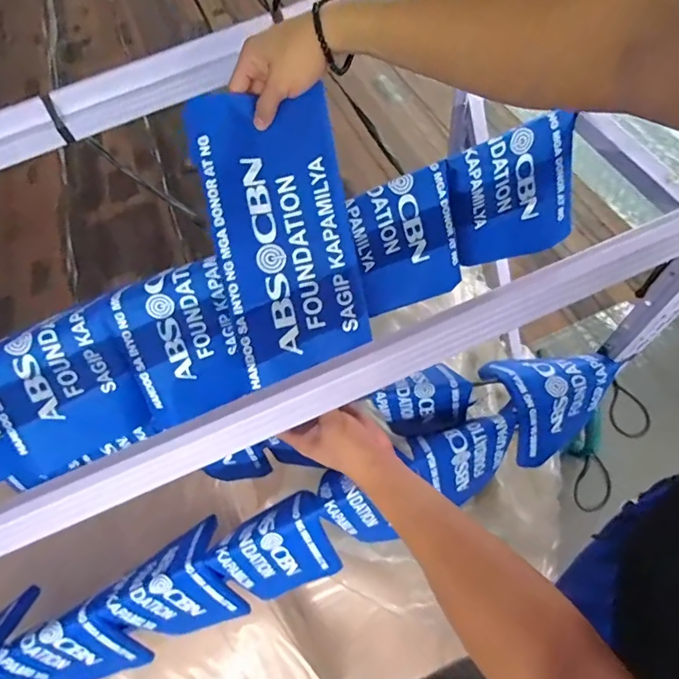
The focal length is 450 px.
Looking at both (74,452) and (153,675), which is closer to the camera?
(74,452)

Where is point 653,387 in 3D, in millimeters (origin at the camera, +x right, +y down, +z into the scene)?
(910, 138, 1301)

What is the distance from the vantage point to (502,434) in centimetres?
66.1

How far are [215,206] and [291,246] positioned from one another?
84 mm

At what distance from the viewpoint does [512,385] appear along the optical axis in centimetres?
66.2

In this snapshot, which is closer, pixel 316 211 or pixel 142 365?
pixel 316 211

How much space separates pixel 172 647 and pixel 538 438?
716 mm

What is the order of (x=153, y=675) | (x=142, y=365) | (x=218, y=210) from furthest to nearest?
(x=153, y=675), (x=142, y=365), (x=218, y=210)

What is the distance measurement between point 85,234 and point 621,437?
2.021m

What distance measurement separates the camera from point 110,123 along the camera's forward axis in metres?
0.576

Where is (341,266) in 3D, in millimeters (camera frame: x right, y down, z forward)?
(2, -76, 473)

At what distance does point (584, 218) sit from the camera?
163.3 cm

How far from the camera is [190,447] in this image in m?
0.354

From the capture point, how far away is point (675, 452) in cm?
125.9

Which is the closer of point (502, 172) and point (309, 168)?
point (309, 168)

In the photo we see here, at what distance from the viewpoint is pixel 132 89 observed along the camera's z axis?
1.864 feet

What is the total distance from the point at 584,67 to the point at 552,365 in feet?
1.453

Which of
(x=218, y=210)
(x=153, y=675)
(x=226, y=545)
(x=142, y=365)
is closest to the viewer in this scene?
(x=218, y=210)

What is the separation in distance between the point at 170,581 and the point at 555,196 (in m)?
0.738

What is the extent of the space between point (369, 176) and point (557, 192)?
1.421m

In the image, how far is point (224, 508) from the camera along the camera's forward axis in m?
0.917

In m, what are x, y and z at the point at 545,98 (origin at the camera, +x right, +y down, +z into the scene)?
(0.157, -0.184, 0.343)

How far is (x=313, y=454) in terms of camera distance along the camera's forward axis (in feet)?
1.528
